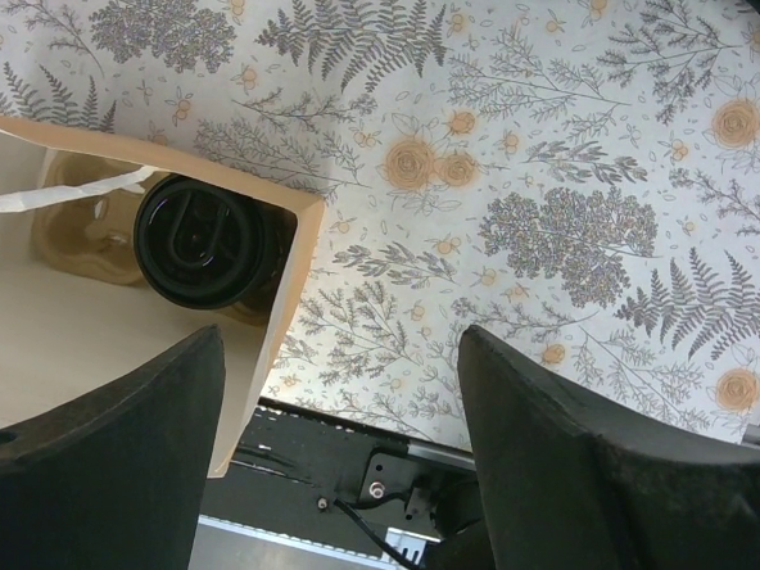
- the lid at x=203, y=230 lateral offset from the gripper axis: 86mm to the left
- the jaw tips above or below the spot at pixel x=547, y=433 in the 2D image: above
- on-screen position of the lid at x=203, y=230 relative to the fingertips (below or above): above
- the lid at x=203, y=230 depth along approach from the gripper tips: 156mm
